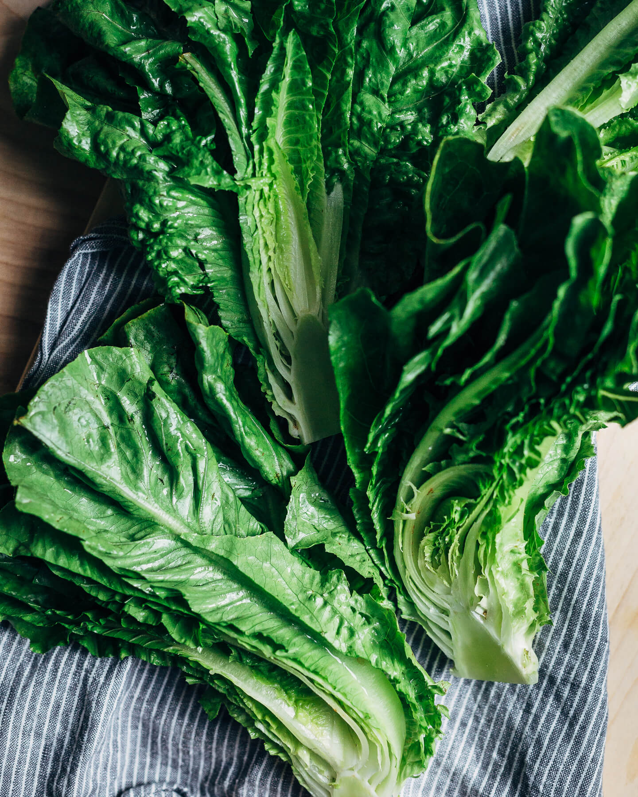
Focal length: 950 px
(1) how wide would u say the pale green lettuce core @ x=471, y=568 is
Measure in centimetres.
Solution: 5.6
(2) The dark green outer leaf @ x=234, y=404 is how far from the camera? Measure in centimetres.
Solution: 42.0
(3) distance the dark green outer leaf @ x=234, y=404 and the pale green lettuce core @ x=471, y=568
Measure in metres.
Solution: 0.127
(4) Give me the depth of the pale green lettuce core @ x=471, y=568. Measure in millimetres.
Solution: 417
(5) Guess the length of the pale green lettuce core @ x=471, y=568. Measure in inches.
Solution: 3.8
